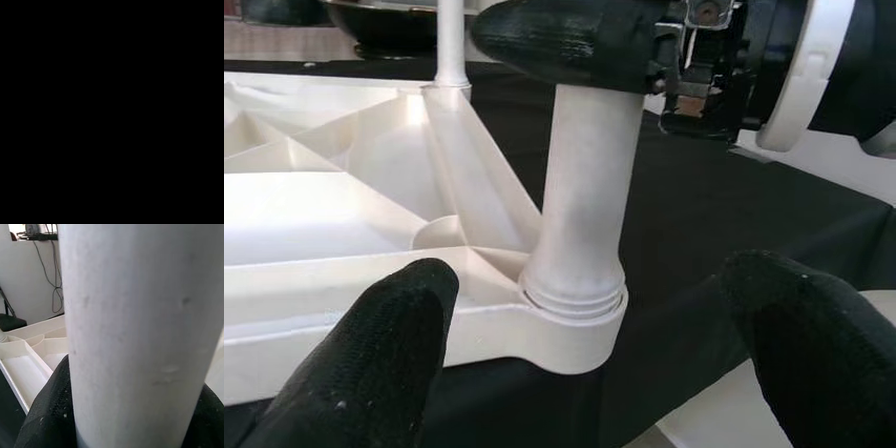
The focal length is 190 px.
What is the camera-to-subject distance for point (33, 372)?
285 millimetres

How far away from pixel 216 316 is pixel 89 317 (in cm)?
3.4

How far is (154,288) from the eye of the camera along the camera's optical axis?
46 millimetres

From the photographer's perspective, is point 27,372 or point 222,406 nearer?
point 222,406

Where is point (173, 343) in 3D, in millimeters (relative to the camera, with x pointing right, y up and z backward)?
(16, -2, -52)

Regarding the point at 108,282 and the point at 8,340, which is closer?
the point at 108,282

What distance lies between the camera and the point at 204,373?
0.063 m

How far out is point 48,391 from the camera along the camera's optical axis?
6.5cm

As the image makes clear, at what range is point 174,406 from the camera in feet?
0.203

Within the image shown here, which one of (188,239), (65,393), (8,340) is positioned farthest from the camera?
(8,340)

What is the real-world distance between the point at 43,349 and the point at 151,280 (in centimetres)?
32.3

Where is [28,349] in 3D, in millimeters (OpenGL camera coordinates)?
(-142, -23, -315)

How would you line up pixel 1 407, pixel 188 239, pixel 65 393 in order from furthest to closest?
pixel 1 407
pixel 65 393
pixel 188 239

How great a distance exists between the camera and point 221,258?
46mm

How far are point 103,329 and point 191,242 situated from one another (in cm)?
2.9

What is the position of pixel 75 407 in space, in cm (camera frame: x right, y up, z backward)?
(-1.2, -2.3, -6.0)

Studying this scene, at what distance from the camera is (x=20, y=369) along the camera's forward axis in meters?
0.288

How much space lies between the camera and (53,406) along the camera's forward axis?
0.196ft

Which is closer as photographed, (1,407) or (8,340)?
(1,407)

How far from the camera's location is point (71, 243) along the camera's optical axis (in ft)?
0.158

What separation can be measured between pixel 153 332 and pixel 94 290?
19 millimetres

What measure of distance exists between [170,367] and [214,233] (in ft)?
0.112

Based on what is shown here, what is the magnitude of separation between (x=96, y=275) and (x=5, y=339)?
338 millimetres
